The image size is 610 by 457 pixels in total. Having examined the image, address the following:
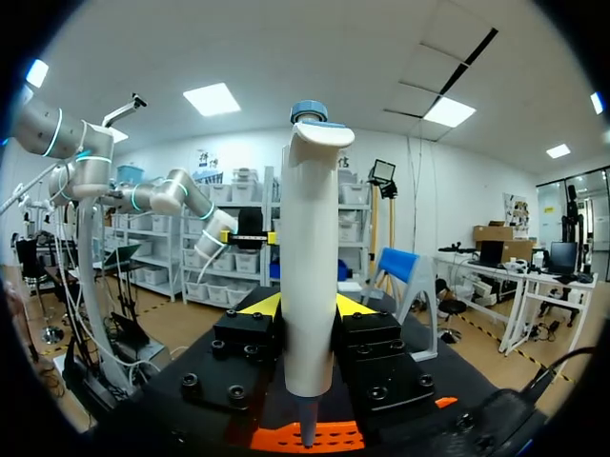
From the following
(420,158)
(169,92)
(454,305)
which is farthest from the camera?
(420,158)

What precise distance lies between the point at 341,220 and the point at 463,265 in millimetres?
1501

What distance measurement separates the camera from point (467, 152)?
8.914 ft

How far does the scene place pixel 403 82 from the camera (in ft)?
5.174

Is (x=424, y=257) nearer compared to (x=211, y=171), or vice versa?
(x=424, y=257)

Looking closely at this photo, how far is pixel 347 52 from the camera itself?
1.298 metres

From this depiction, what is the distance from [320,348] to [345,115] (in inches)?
112.42

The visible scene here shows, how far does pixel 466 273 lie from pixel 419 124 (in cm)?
247.0

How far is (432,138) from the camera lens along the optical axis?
2687 millimetres

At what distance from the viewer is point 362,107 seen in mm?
2196

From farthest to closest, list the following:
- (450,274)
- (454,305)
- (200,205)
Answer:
1. (450,274)
2. (454,305)
3. (200,205)

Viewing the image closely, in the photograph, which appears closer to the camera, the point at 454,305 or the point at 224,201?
the point at 454,305

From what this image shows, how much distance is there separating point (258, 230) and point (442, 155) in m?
3.466

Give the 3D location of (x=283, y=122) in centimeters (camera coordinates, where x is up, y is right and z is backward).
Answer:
(147.1, -37.5, -267.6)

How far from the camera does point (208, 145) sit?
2854mm

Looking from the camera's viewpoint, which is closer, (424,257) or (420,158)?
(424,257)

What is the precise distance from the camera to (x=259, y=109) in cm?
234.2

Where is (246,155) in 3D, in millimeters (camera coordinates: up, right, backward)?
(1013, -947, -2820)

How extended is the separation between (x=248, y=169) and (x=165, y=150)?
2143 mm

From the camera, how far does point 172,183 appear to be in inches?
25.63

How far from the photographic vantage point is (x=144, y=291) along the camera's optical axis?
2217mm

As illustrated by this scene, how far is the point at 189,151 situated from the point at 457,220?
464.5 cm

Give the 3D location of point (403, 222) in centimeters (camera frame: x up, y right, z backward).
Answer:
(0.6, 135.4, -266.7)
